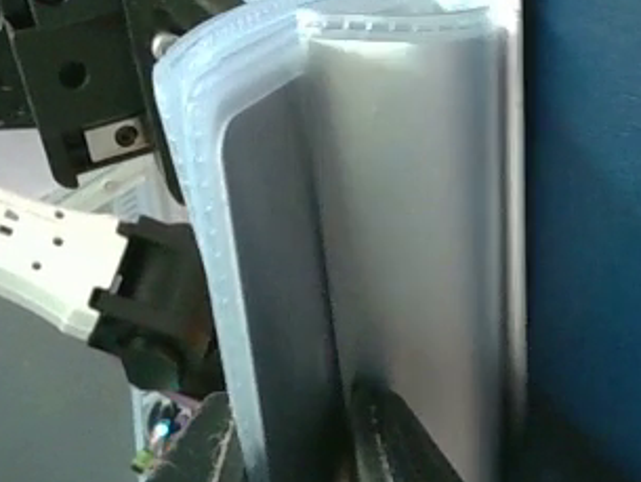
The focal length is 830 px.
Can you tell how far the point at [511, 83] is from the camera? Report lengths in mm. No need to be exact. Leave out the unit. 87
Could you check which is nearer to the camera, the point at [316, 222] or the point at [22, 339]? point at [316, 222]
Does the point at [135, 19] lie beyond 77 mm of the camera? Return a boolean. true
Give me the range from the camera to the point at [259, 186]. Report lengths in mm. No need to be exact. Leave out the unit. 87
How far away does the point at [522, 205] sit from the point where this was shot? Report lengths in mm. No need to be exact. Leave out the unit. 96
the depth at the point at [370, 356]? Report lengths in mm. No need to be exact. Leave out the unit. 103
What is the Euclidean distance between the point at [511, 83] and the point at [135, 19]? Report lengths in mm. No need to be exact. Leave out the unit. 101
